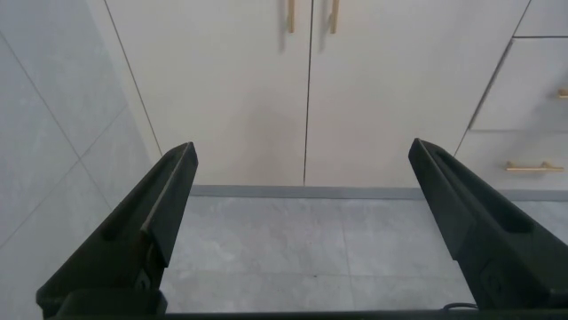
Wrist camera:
<question>Which is the closer of the two, the surface at [335, 107] or the surface at [378, 201]?
Options: the surface at [378, 201] | the surface at [335, 107]</question>
<answer>the surface at [335, 107]</answer>
<question>Which is the closer of the two, the surface at [528, 177] or the surface at [551, 86]?
Options: the surface at [551, 86] | the surface at [528, 177]</question>
<answer>the surface at [551, 86]</answer>
<question>Kindly provide the distance between the surface at [335, 107] and the surface at [313, 236].
Options: 0.694 m | 1.147 m | 0.420 m | 1.895 m</question>
<answer>0.420 m</answer>
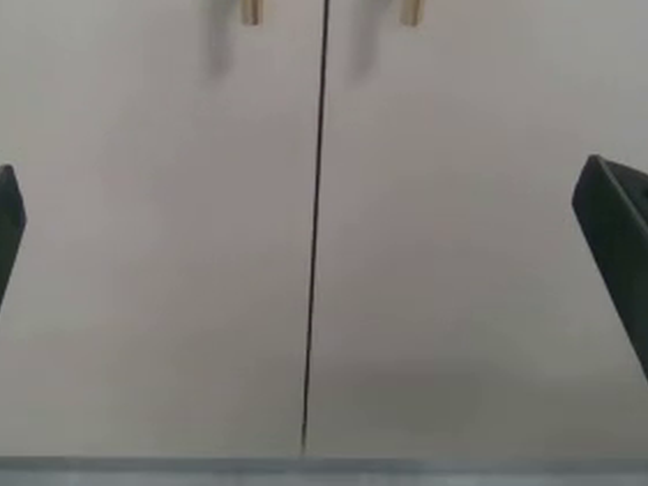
<question>Which is the closer of the two, the surface at [155, 162] or the surface at [86, 325]?
Options: the surface at [155, 162] | the surface at [86, 325]</question>
<answer>the surface at [155, 162]</answer>
<question>Which is the closer of the two, the surface at [197, 226] or the surface at [570, 339]?
Options: the surface at [197, 226] | the surface at [570, 339]</question>
<answer>the surface at [197, 226]</answer>
<question>Kindly provide the distance between the surface at [420, 114] and the surface at [86, 325].
Options: 0.299 m | 0.652 m | 0.441 m</question>
<answer>0.299 m</answer>
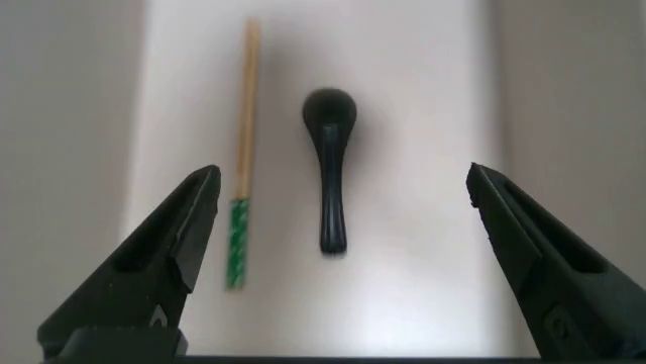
<question>Kindly provide the distance between the surface at [226, 162] and the surface at [412, 299].
Options: 0.200 m | 0.097 m</question>
<answer>0.200 m</answer>
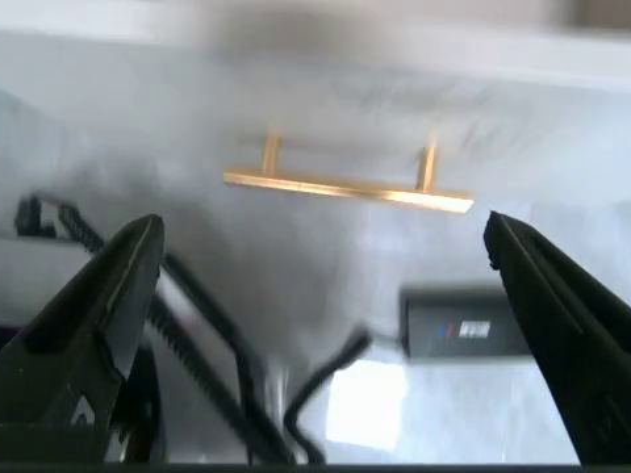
<question>Kindly provide the distance between the surface at [339, 289] and the surface at [364, 213].
Options: 0.131 m | 0.061 m</question>
<answer>0.131 m</answer>
